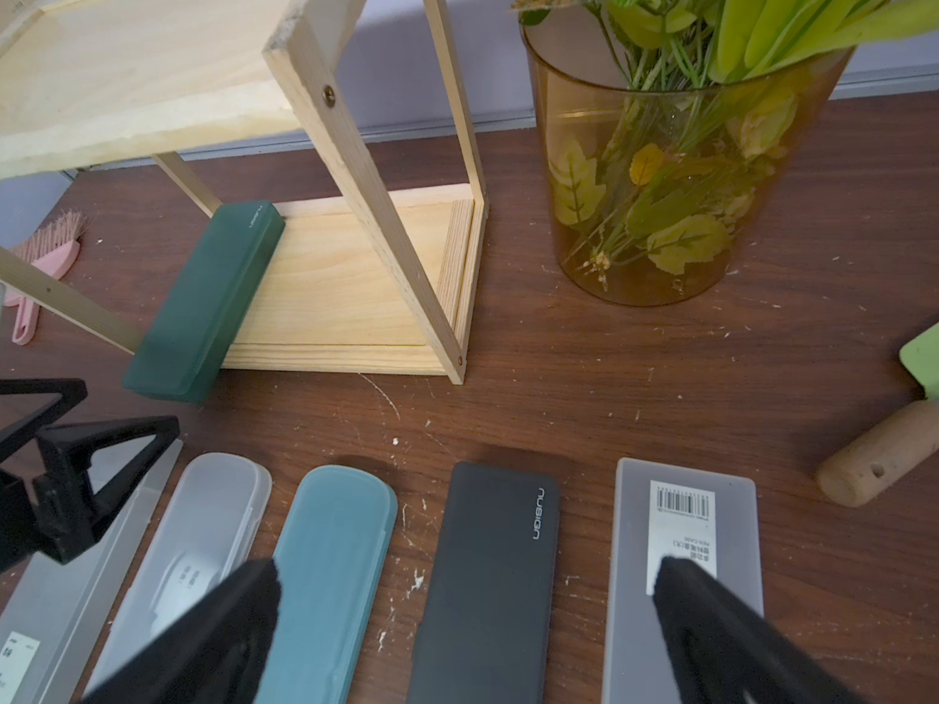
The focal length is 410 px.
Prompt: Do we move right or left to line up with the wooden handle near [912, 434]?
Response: For the wooden handle near [912, 434], it's right.

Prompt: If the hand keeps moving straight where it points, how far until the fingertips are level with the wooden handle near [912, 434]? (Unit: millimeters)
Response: Around 114 mm to go.

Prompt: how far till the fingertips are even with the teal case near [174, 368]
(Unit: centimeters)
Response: 24.8 cm.

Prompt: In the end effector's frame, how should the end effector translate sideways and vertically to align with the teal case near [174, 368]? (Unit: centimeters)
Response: The in-plane displacement from the gripper axis to the teal case near [174, 368] amounts to 24.0 cm left and 8.5 cm down.

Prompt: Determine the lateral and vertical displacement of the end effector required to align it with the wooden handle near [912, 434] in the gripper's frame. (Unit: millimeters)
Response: The gripper should go 245 mm right and 45 mm down.

